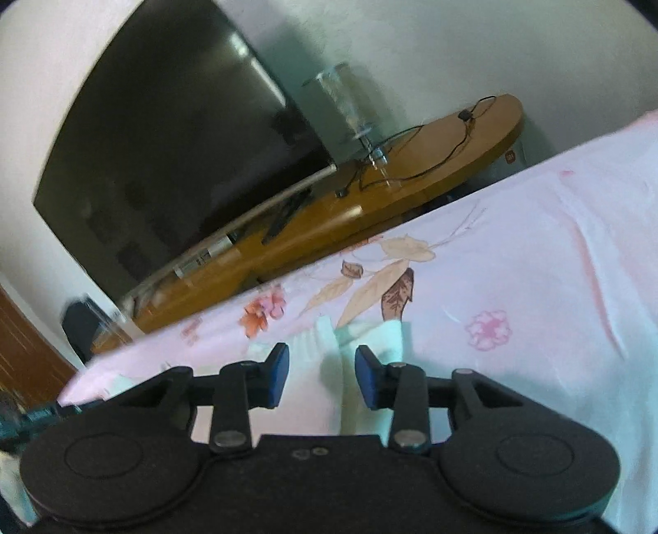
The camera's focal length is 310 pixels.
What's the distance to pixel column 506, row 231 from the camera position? 201 millimetres
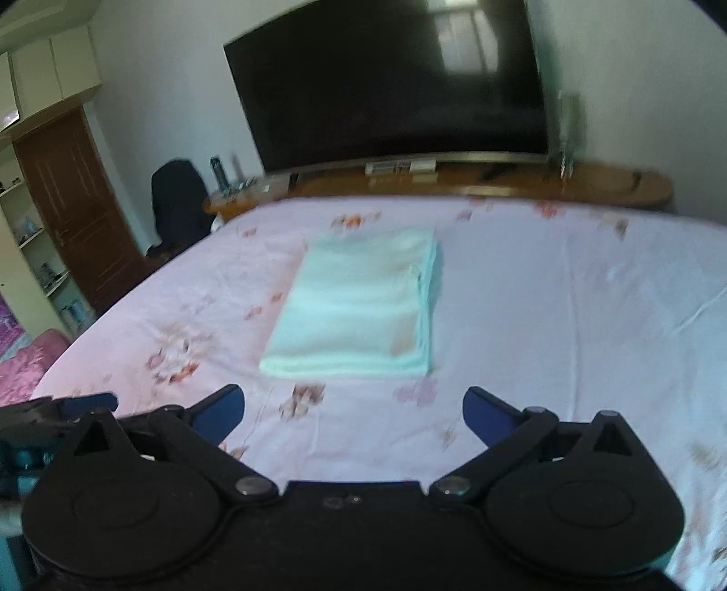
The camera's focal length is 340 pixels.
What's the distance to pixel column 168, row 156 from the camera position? 2082 millimetres
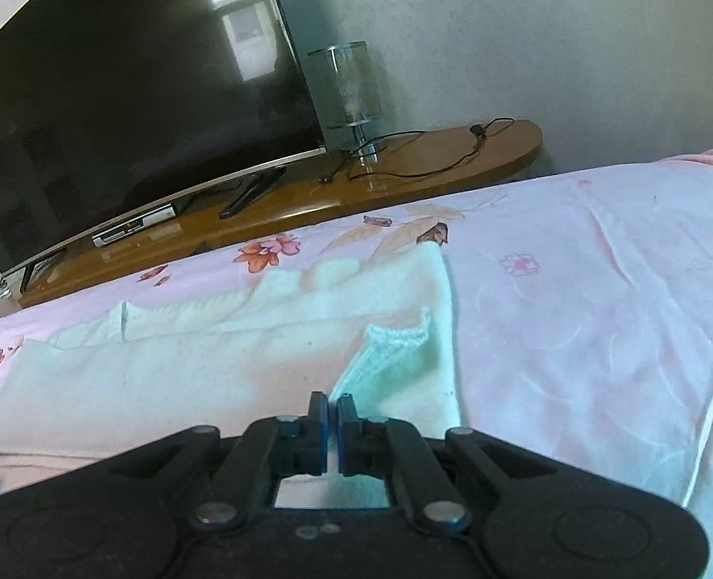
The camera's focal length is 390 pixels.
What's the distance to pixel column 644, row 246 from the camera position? 227 millimetres
